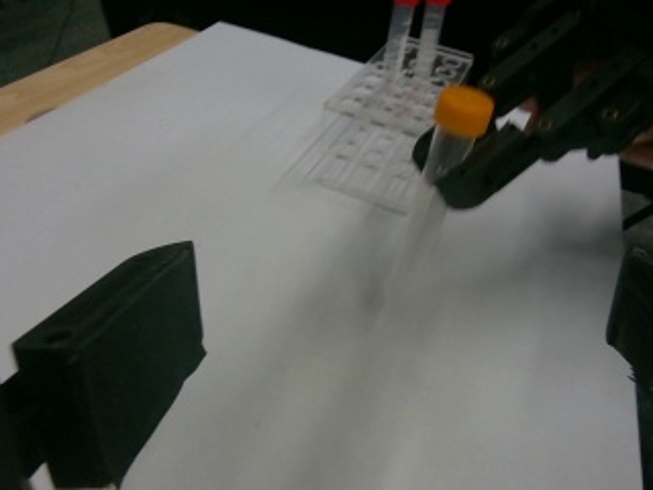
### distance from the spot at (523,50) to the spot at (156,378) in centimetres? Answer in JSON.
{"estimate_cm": 19.5}

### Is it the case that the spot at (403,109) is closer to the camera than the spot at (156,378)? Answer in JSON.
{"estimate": false}

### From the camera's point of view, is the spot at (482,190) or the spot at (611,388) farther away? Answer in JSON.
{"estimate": "spot at (611,388)"}

